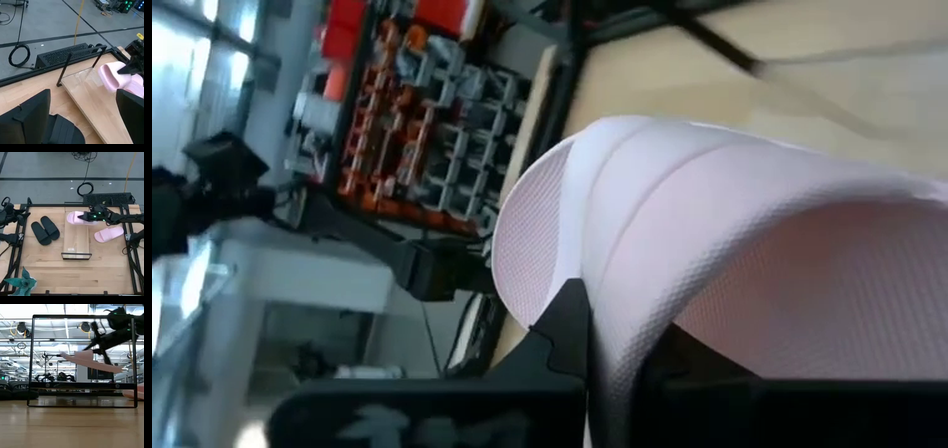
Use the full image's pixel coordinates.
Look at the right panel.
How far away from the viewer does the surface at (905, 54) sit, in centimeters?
Depth: 21.7 cm.
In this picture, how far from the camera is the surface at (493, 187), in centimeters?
Around 224.4 cm.
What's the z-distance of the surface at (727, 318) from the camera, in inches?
The camera is 5.4 in from the surface at (727, 318).
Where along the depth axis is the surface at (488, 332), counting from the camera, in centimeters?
I'd estimate 61.2 cm.
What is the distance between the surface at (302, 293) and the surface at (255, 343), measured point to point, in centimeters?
Somewhere around 72.1 cm.
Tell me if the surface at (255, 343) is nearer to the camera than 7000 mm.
yes
